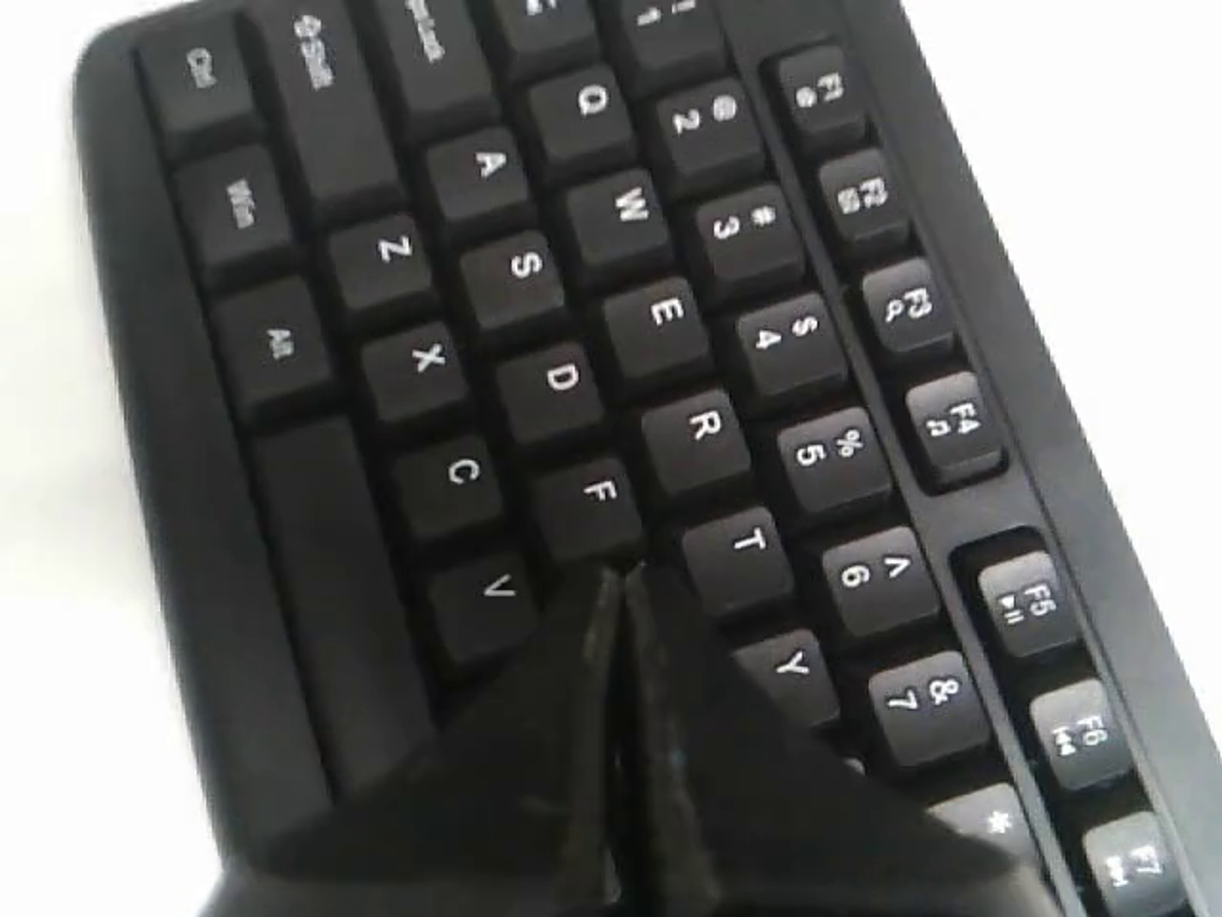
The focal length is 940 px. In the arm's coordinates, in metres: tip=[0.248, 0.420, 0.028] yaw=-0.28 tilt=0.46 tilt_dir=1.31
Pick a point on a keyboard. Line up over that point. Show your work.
Keyboard: pixel (499, 295)
Going straight down, the gripper lands at: (618, 660)
Gap right in the image: about -0.020 m
Gap up in the image: about 0.055 m
Image right, in the arm's axes = (cos(yaw), sin(yaw)) = (cos(-0.28), sin(-0.28)) = (0.961, -0.276)
Image up, in the arm's axes = (-sin(yaw), cos(yaw)) = (0.276, 0.961)
Move = gap right * image right + gap up * image up = -0.020 * (0.961, -0.276) + 0.055 * (0.276, 0.961) = (-0.004, 0.058) m
Goal = tip + move = (0.248, 0.420) + (-0.004, 0.058) = (0.244, 0.478) m
Length of the move = sqrt((-0.004)^2 + 0.058^2) = 0.058 m
Lined up before the move (within 0.02 m)? 0.058 >= 0.02, so no
